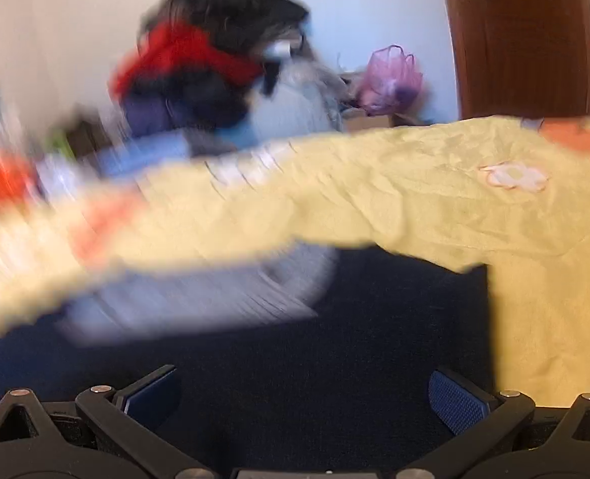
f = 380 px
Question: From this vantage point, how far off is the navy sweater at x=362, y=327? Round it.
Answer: I'd estimate 18 centimetres.

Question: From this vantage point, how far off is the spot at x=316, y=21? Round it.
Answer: I'd estimate 181 centimetres.

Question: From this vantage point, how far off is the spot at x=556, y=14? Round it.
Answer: I'd estimate 141 centimetres.

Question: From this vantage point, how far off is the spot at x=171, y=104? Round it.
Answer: I'd estimate 137 centimetres.

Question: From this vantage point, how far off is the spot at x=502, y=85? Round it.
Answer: I'd estimate 171 centimetres.

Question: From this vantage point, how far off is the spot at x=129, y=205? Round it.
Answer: I'd estimate 43 centimetres.

